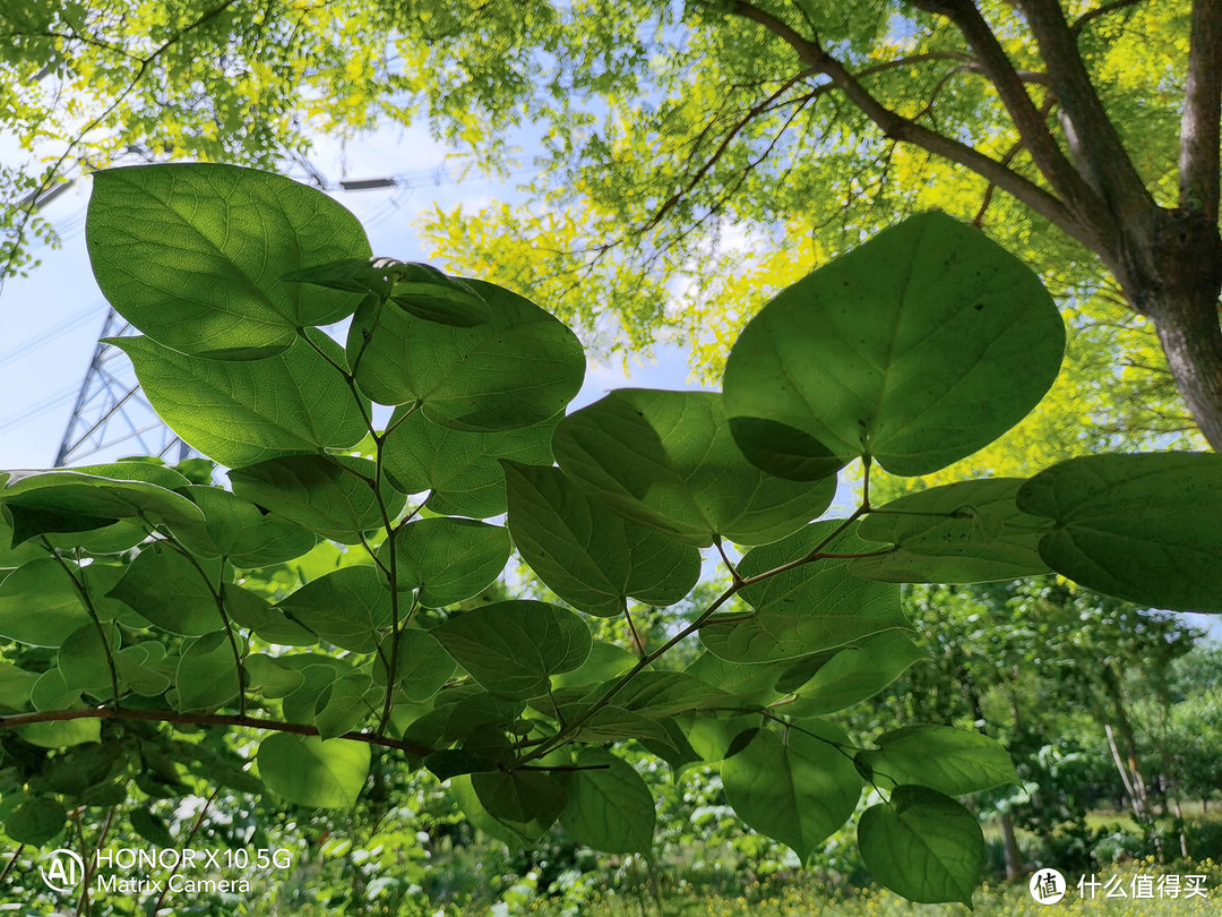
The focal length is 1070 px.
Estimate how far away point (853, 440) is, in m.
0.31
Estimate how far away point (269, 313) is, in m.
0.36
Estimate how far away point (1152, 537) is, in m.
0.31
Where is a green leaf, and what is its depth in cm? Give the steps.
Position in the image: (894, 354)
Endpoints: (730, 416), (1050, 299)
Apparent size = √((1050 - 730)² + (416 - 299)²) = 341 px
True size ≈ 9.5 cm
Depth = focal length · true size / apparent size = 1070 · 9.5 / 341 = 29.8 cm
